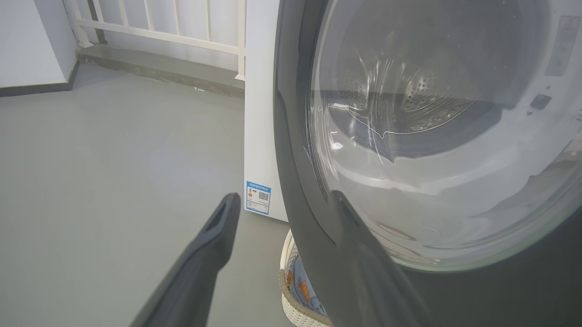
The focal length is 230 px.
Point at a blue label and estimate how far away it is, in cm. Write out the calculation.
Pixel: (257, 197)
Edge pixels: (246, 197), (270, 199)
Span in the image = sqrt((270 - 246)**2 + (199 - 197)**2) = 24 px
True span ~ 6.4 cm
Distance from the camera = focal length * true span / span in the image = 230 * 6.4 / 24 = 61.3 cm
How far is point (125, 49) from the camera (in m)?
1.26
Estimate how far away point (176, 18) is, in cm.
108.4
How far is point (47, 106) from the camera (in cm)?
87.8
